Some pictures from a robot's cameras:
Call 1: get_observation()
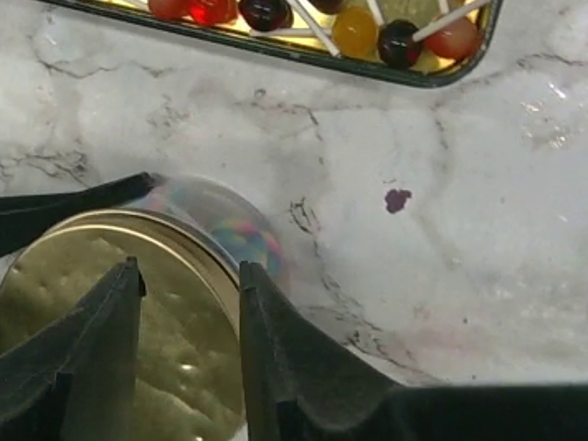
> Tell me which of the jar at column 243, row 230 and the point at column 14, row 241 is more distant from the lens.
jar at column 243, row 230
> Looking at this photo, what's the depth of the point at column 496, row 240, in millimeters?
228
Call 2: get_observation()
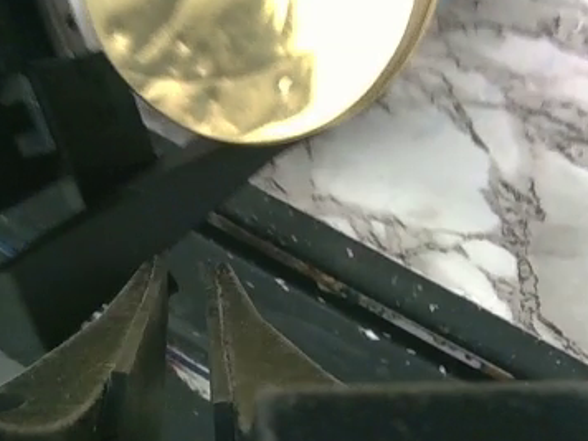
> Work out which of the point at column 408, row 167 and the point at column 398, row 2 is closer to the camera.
point at column 398, row 2
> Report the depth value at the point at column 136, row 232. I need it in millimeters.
151
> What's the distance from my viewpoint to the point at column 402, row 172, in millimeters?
207
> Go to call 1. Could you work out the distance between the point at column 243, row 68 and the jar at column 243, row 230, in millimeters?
57
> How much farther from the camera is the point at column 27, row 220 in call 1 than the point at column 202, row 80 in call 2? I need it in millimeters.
55
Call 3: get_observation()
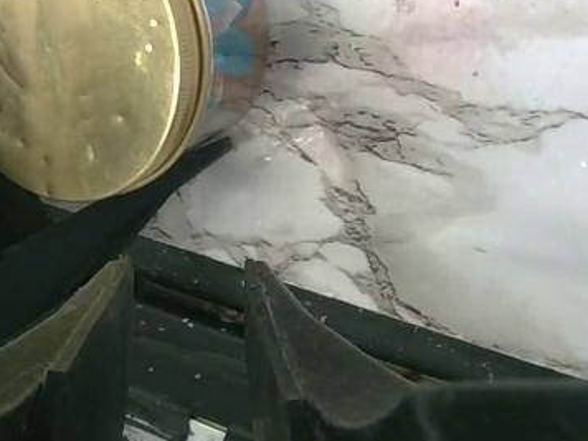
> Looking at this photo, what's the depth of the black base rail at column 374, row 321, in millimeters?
238
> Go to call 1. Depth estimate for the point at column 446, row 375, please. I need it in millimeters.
243
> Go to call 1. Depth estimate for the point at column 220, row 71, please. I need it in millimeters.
228
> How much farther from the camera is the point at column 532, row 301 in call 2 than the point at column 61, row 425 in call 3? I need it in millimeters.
127
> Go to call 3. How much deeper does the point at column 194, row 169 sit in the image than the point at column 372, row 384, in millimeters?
123
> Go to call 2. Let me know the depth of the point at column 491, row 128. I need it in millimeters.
192
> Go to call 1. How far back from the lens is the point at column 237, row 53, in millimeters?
225
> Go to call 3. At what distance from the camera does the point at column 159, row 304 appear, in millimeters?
266
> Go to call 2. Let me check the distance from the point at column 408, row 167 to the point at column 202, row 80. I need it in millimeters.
85
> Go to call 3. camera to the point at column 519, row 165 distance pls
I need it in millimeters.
204
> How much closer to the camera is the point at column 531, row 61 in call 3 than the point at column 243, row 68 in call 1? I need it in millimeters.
32
